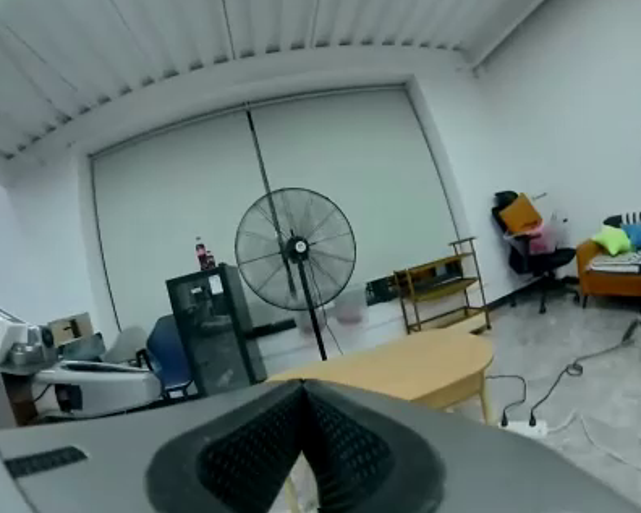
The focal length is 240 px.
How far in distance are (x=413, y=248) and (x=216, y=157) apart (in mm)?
2054

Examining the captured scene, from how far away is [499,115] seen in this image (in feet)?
7.623

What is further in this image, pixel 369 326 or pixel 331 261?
pixel 369 326

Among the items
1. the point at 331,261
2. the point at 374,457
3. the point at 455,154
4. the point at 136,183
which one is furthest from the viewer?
the point at 455,154

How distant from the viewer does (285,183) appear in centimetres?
217.6

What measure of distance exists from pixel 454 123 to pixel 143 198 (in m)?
3.182

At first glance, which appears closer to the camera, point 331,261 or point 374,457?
point 374,457

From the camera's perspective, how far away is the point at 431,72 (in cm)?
224.1

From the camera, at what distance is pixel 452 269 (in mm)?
2540

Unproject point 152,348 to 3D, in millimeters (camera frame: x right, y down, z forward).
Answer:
(-1252, 689, 1531)

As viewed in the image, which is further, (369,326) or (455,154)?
(455,154)

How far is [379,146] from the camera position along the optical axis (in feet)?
7.559

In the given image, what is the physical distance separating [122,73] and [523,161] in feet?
13.232

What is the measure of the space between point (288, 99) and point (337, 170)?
35.15 inches

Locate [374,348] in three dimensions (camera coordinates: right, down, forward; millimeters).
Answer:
(269, 451, 1143)

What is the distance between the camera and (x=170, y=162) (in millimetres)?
2028

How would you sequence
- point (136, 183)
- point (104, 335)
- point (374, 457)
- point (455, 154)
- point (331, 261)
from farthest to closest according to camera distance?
point (455, 154) > point (136, 183) > point (104, 335) > point (331, 261) > point (374, 457)

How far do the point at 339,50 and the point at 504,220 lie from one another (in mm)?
2262

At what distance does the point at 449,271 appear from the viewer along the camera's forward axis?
2.566m

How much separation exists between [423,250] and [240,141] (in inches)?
80.02

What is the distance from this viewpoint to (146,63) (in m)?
1.494

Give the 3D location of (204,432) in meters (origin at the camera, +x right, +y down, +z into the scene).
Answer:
(-0.036, 0.056, 0.062)

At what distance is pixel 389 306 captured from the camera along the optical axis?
2.187 metres
